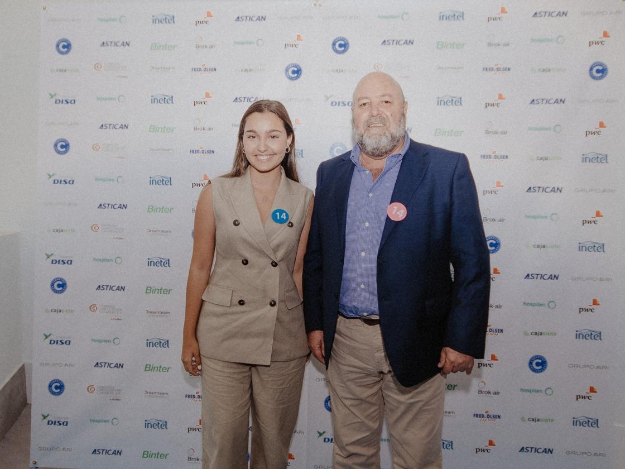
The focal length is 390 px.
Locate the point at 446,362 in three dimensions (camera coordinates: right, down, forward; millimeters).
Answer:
(553, 527, 1604)

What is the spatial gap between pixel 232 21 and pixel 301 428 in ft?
8.46

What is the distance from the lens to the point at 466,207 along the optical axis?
155 cm

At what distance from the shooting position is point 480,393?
2458 mm

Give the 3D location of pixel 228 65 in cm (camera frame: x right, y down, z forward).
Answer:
(-52, -104, 241)

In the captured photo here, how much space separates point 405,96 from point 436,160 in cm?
91

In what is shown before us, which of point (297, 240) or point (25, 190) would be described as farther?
point (25, 190)

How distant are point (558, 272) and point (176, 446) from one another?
8.70 feet

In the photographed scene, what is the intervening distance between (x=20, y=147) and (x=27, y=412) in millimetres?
1911

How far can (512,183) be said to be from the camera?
236 cm

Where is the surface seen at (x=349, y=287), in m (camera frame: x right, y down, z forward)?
(0.16, 0.23, 1.69)

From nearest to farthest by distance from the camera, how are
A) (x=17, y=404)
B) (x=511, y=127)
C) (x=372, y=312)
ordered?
(x=372, y=312) → (x=511, y=127) → (x=17, y=404)

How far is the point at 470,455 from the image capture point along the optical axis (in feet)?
8.10

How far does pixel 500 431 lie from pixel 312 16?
2.82 m

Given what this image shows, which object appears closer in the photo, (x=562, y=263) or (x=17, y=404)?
(x=562, y=263)

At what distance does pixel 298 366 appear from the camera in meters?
1.81

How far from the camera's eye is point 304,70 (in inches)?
93.9

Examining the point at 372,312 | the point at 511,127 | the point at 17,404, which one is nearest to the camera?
the point at 372,312

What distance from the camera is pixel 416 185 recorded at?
1595 millimetres

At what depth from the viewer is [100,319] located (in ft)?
8.34

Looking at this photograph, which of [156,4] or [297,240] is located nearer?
[297,240]

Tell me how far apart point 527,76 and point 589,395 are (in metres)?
1.98

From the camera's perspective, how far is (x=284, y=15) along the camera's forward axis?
2.37m
